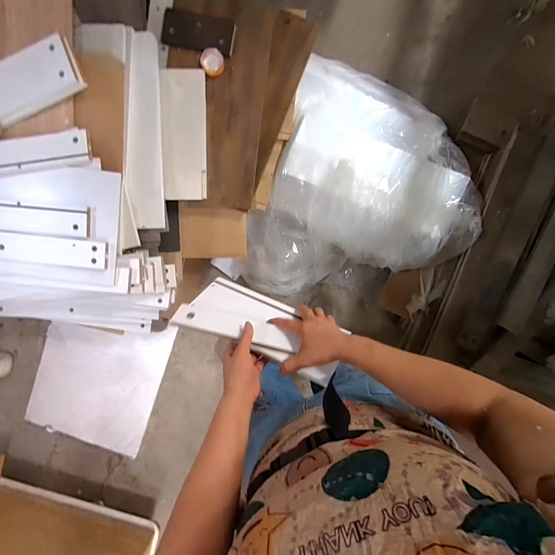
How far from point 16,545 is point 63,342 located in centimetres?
74.3

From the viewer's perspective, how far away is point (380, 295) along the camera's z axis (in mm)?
1242

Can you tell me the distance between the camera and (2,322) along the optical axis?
139.3 centimetres

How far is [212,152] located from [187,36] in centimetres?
34.4

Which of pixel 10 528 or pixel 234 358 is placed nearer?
pixel 234 358

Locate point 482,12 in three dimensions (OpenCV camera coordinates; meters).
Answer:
(0.742, -0.957, 1.061)

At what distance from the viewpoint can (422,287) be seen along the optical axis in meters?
1.084

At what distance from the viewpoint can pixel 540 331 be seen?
93.7 centimetres

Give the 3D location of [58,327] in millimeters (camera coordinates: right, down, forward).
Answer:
(-994, 229, 1332)

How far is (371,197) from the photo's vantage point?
0.908m

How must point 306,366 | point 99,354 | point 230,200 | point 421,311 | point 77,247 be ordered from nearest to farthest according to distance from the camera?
point 306,366 < point 77,247 < point 230,200 < point 421,311 < point 99,354

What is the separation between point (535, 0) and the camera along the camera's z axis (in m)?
1.058

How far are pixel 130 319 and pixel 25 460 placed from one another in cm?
115.0

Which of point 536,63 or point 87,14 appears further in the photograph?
point 536,63

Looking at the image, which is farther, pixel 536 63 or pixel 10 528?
pixel 536 63

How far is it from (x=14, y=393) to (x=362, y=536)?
6.068 feet

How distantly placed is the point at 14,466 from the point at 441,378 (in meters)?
2.043

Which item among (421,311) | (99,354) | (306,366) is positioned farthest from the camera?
(99,354)

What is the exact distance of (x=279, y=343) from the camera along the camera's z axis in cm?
50.4

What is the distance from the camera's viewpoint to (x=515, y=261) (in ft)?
3.113

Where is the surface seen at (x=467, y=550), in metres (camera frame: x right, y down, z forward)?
(0.104, 0.149, 0.161)

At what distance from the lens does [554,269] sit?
0.924 metres

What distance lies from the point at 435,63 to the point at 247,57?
0.777 m
